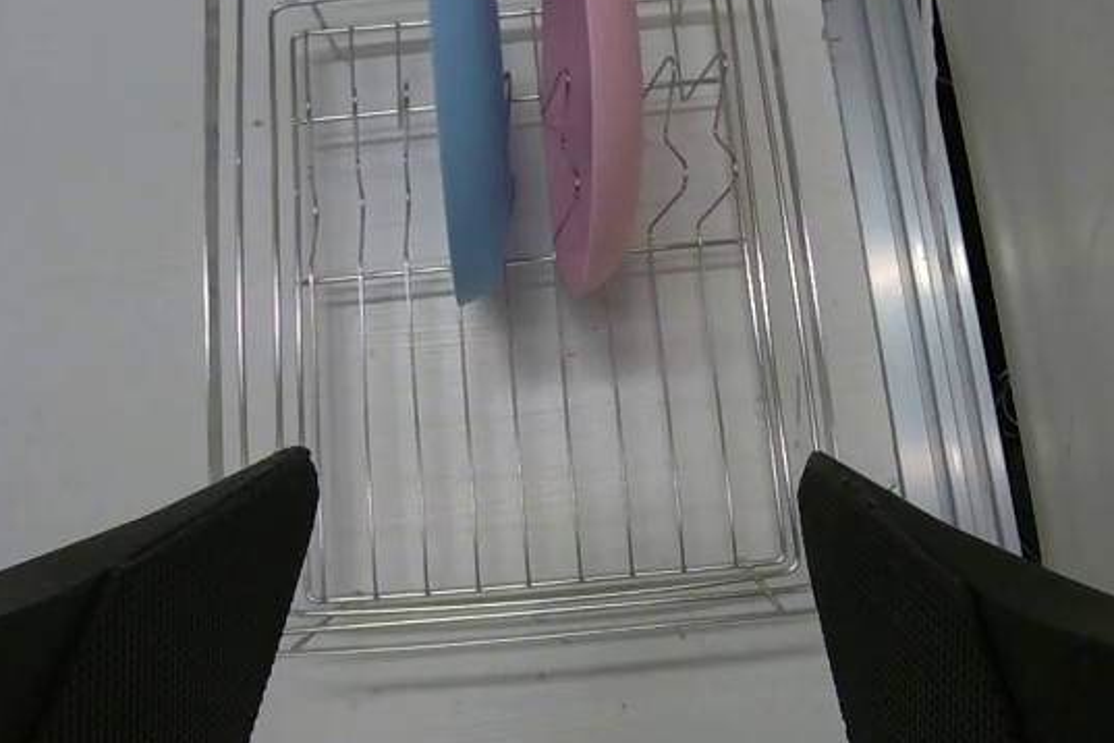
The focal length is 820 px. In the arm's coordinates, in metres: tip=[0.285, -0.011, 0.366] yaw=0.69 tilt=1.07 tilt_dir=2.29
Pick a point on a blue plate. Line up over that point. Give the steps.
Blue plate: pixel (467, 117)
Going straight down, the gripper lands at: (606, 511)
Error right in the picture ≈ -0.054 m
Error up in the picture ≈ 0.159 m
Picture right, in the arm's axes = (cos(yaw), sin(yaw)) = (cos(0.69), sin(0.69)) = (0.771, 0.637)
Picture up, in the arm's axes = (-sin(yaw), cos(yaw)) = (-0.637, 0.771)
Move = error right · picture right + error up · picture up = -0.054 · (0.771, 0.637) + 0.159 · (-0.637, 0.771) = (-0.143, 0.088) m
Goal = tip + move = (0.285, -0.011) + (-0.143, 0.088) = (0.142, 0.077) m
Distance to move = √((-0.143)² + 0.088²) = 0.168 m
Lined up before the move (within 0.02 m)? 0.168 ≥ 0.02, so no
